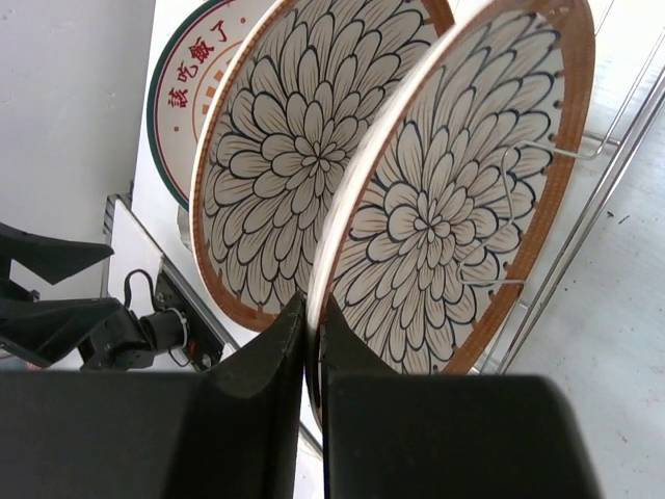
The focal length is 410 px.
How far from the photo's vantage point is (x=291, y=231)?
225mm

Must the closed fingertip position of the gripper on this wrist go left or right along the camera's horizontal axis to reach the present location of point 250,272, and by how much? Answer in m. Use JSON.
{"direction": "left", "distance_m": 0.038}

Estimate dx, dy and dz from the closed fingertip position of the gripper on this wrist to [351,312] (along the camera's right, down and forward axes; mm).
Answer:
(15, 9, 37)

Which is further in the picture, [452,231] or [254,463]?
[452,231]

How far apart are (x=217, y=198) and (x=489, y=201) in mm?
143

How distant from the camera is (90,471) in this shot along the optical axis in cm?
2.9

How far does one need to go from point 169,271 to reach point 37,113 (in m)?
0.317

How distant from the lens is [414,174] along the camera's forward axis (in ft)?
0.595

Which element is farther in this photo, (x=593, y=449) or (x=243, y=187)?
(x=593, y=449)

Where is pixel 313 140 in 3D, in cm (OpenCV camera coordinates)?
(-1.0, -5.9, 20.9)

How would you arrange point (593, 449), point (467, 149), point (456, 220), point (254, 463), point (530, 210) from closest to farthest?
point (254, 463) → point (467, 149) → point (456, 220) → point (530, 210) → point (593, 449)

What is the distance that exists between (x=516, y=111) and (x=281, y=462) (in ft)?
0.620

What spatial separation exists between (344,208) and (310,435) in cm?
43.2

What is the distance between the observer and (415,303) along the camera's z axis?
217mm

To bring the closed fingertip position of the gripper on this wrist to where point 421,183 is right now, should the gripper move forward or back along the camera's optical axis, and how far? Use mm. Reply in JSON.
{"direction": "forward", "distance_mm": 38}

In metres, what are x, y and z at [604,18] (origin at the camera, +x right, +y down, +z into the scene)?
(0.157, -0.138, 0.233)

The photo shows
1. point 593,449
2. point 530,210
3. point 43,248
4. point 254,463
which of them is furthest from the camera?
point 43,248

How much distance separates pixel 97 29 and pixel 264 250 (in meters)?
0.612

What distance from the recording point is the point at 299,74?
185mm

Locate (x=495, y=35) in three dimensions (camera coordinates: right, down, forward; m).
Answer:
(0.065, -0.088, 0.161)

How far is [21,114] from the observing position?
613 mm

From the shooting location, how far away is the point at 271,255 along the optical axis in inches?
8.80

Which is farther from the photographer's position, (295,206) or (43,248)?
(43,248)

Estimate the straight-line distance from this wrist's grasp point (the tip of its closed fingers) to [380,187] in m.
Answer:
0.057

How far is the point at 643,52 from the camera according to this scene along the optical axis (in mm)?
224

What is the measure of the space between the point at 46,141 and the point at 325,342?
0.759m

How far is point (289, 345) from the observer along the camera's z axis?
95 mm
